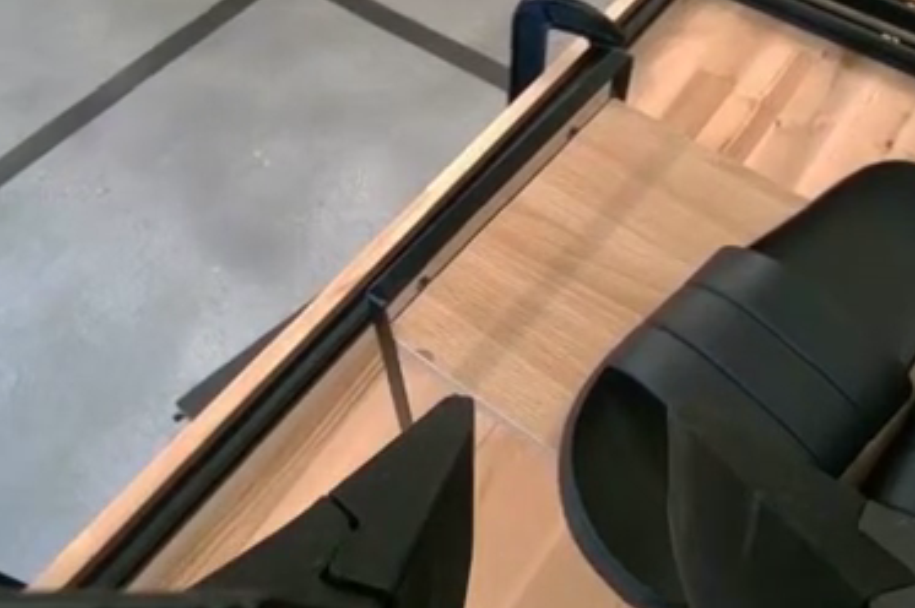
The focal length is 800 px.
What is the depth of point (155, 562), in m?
0.46
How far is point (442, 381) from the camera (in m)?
0.36
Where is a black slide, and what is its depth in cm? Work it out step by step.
Pixel: (786, 339)
Opposite edges: (700, 268), (865, 443)
Apparent span = √((865 − 700)² + (443 − 268)²) = 241 px
Physical span ≈ 9.3 cm
Distance = focal length × physical span ÷ apparent span = 800 × 9.3 ÷ 241 = 30.9 cm
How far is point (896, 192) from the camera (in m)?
0.38
